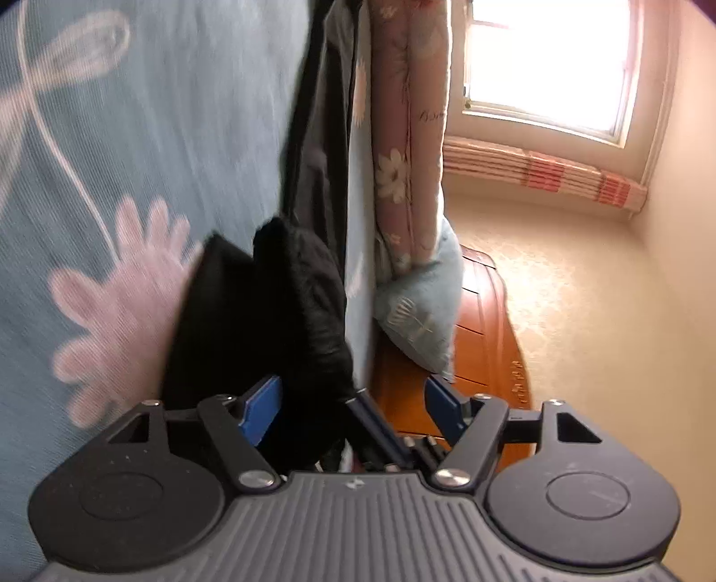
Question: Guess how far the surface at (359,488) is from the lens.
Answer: 59 mm

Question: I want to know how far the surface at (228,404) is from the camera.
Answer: 98 mm

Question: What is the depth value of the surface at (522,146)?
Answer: 2080 mm

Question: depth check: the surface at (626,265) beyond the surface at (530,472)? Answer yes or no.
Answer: yes

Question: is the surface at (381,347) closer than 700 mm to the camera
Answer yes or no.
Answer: no

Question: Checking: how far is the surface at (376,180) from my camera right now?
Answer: 869 mm

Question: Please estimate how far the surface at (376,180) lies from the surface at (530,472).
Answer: 890 mm

